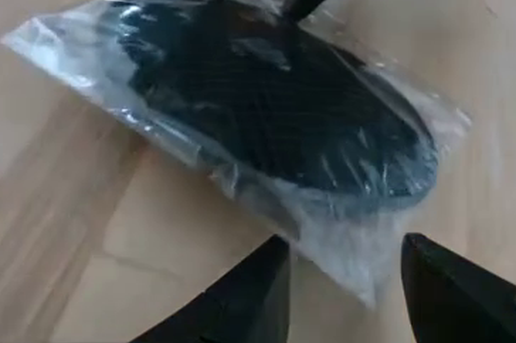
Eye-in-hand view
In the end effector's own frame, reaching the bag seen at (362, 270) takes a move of 0.005 metres to the right, 0.010 metres down and 0.009 metres forward.
